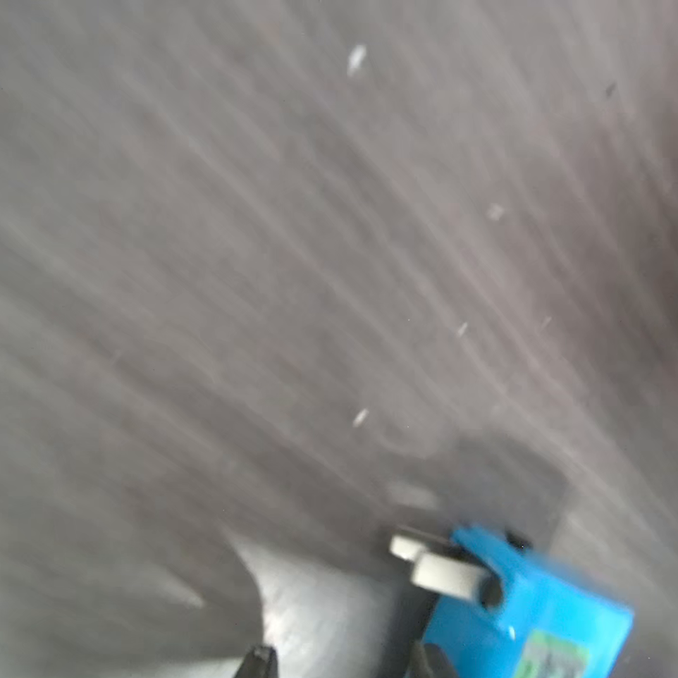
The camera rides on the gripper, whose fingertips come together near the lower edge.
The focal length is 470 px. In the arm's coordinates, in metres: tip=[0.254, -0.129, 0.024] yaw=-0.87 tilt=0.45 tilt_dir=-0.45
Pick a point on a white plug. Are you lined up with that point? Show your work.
White plug: at (438, 574)
Where the gripper would land: (319, 638)
Gap right in the picture ~ 0.020 m
Gap up in the picture ~ 0.019 m
Picture right, in the arm's axes = (cos(yaw), sin(yaw)) = (cos(-0.87), sin(-0.87)) = (0.645, -0.764)
Picture up, in the arm's axes = (-sin(yaw), cos(yaw)) = (0.764, 0.645)
Move = gap right * picture right + gap up * picture up = 0.020 * (0.645, -0.764) + 0.019 * (0.764, 0.645) = (0.027, -0.003) m
Goal = tip + move = (0.254, -0.129) + (0.027, -0.003) = (0.281, -0.132) m
Distance to move = sqrt(0.027**2 + (-0.003)**2) = 0.027 m
Lined up (within 0.02 m)? 0.027 >= 0.02, so no
